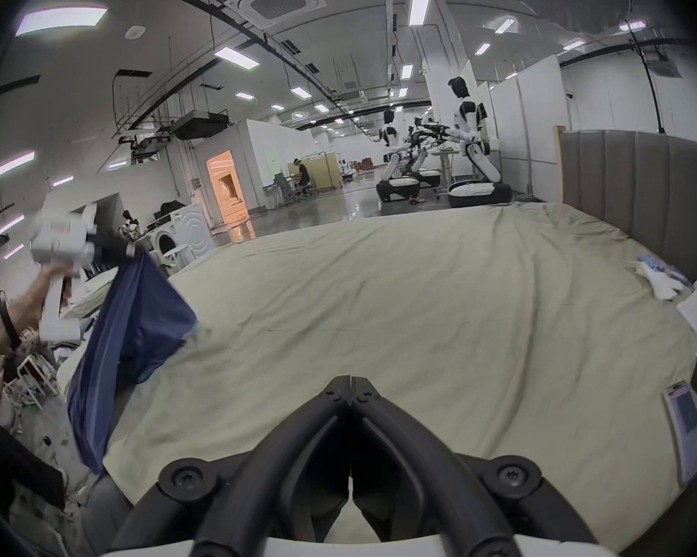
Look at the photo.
For this image, determine the depth of the point at x=508, y=196. Measure in centimeters. Leave out the unit.
206
What depth does the camera see the point at x=223, y=360 at, in centimeters? Leave out the unit.
36
Given 60 centimetres, is the point at x=297, y=371 nearer the camera than that? (yes/no)
Yes
Is the camera closer to the point at x=243, y=162 than to the point at x=257, y=243? (yes/no)
No
